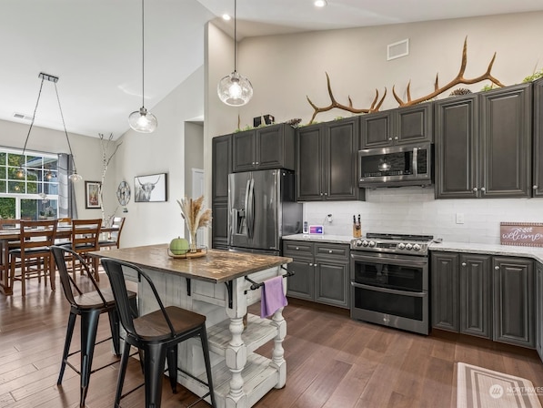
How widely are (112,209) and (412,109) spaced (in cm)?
745

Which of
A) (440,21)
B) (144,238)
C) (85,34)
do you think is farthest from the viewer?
(144,238)

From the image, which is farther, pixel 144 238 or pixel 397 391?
pixel 144 238

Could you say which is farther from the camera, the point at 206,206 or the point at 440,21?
the point at 206,206

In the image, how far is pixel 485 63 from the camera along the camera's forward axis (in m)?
3.24

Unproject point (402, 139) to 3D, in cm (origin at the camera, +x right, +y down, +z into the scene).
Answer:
(150, -74, 332)

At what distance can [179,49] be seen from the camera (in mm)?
5110

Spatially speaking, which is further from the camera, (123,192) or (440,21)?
(123,192)

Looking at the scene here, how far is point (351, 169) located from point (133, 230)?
5787 millimetres

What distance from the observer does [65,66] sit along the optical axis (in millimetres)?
4720

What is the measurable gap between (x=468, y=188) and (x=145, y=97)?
632cm

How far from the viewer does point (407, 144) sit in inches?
129

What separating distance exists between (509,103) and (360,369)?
111 inches

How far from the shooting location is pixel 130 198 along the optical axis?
7.31 meters

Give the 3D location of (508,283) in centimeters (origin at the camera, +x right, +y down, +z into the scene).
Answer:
(209, 70, 256)

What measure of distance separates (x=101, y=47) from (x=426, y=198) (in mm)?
5297

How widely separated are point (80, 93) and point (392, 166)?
5.82m

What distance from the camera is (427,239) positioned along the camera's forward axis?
11.0ft

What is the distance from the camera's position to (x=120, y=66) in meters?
5.06

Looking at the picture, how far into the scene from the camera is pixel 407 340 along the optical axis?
2856 millimetres

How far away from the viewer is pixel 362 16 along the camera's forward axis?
372cm

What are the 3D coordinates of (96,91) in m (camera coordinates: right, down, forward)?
(-3.44, -2.21, 5.60)

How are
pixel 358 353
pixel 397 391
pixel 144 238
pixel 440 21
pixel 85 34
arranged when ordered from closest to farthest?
pixel 397 391, pixel 358 353, pixel 440 21, pixel 85 34, pixel 144 238
